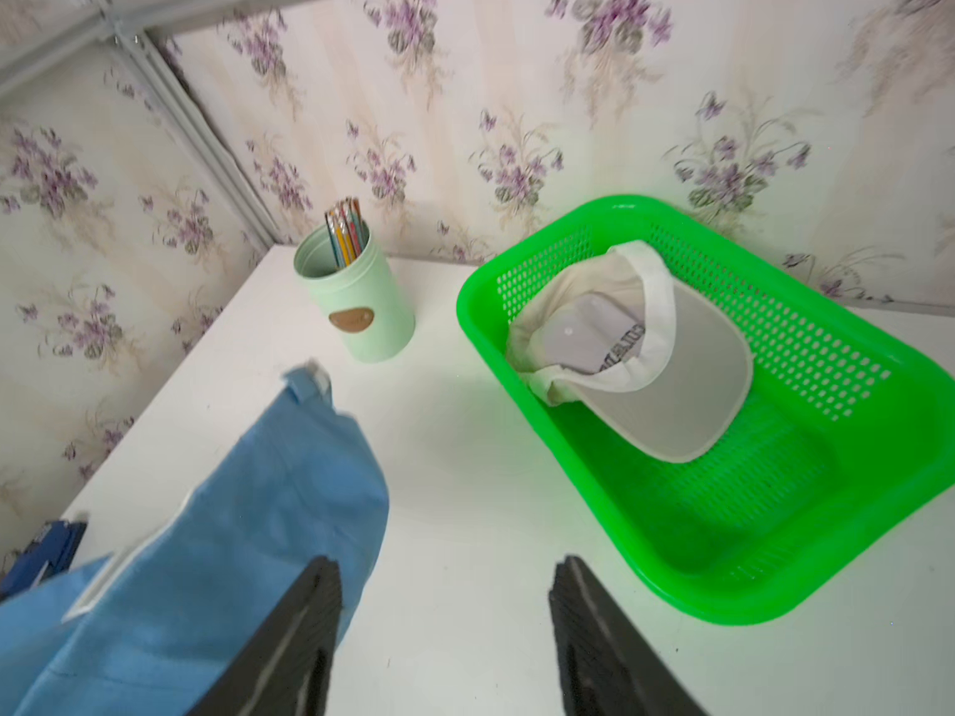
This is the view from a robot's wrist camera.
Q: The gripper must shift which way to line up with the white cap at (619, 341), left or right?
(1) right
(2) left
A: (1)
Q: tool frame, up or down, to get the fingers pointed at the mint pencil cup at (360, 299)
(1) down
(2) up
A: (1)
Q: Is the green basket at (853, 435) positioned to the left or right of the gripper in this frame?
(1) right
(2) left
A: (1)
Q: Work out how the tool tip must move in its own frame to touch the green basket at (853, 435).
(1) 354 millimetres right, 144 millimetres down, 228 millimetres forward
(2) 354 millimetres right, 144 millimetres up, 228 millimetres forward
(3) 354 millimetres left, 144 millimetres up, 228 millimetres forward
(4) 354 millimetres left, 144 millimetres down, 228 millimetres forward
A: (1)
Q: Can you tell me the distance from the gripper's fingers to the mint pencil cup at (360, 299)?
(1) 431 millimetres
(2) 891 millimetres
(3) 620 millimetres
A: (1)
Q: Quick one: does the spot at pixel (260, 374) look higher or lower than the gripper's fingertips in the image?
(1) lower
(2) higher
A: (2)
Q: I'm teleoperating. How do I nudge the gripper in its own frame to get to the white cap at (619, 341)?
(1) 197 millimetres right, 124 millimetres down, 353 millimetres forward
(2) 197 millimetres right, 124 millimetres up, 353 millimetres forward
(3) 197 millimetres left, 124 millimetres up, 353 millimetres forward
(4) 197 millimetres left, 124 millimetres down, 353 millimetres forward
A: (1)
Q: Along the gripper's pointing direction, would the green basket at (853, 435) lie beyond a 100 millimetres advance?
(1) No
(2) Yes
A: (2)
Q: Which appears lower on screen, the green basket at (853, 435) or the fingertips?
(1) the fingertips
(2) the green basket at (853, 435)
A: (1)
